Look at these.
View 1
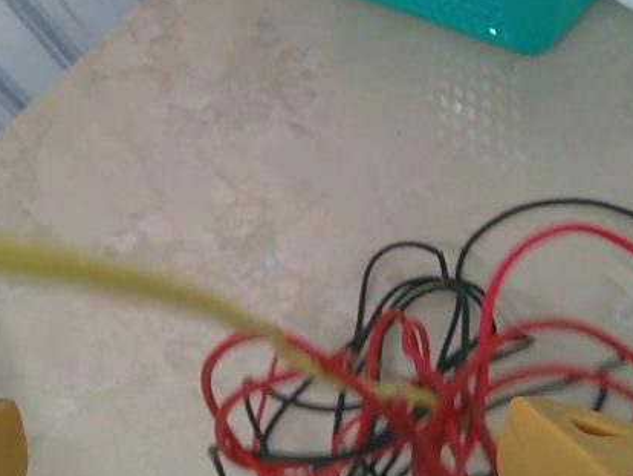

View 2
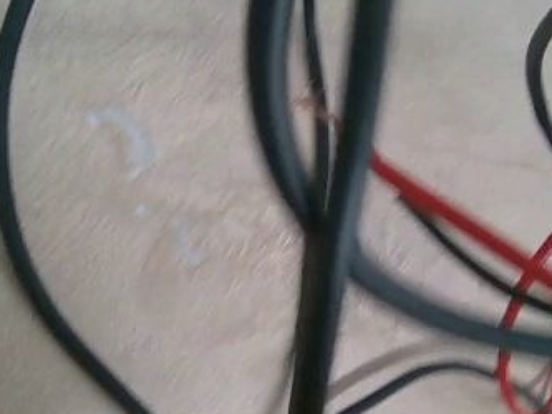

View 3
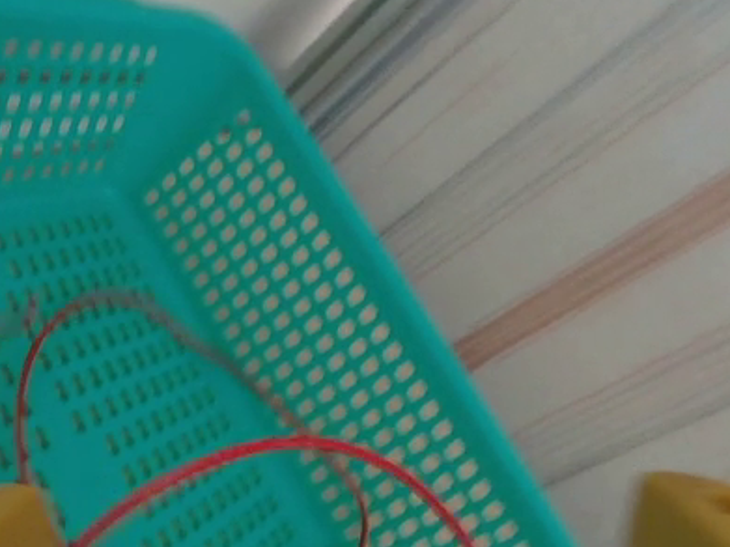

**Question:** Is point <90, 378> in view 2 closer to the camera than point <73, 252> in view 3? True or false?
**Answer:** True

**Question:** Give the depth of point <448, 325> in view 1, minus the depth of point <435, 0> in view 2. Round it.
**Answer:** 0.13 meters

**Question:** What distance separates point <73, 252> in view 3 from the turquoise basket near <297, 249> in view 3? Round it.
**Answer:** 0.11 meters

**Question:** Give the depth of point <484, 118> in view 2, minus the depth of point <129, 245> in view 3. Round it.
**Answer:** -0.17 meters

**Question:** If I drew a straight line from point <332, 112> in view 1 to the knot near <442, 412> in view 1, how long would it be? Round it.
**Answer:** 0.22 meters

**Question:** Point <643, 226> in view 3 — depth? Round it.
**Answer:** 0.51 meters

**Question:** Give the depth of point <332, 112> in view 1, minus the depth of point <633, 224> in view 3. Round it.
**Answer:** -0.08 meters

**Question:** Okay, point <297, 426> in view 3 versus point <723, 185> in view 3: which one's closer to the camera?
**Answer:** Point <297, 426> in view 3

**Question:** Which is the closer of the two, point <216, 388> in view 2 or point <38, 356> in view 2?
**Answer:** Point <38, 356> in view 2

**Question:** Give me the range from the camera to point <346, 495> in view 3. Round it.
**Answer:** 0.37 meters

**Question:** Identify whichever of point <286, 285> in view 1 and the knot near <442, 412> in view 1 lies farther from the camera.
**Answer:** Point <286, 285> in view 1

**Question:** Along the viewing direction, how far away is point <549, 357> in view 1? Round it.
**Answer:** 0.31 meters

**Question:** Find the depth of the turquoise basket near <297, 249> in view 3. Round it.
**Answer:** 0.36 meters

